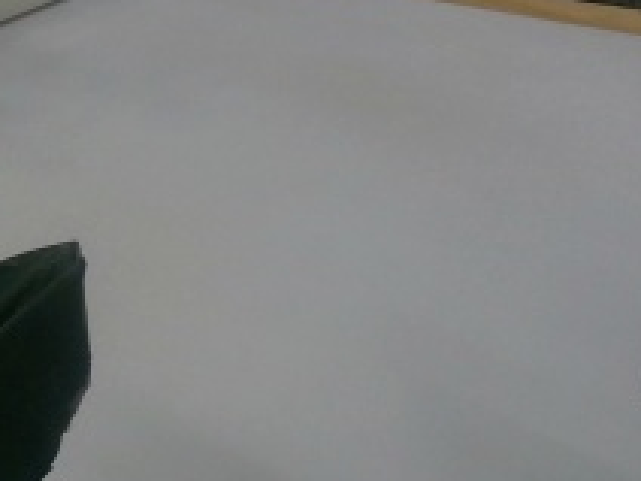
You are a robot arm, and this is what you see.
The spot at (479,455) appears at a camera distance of 17.9 cm.
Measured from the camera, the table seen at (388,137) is 31.1 cm away.
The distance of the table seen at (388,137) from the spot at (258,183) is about 6.8 cm.
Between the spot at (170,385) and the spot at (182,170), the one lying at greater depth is the spot at (182,170).
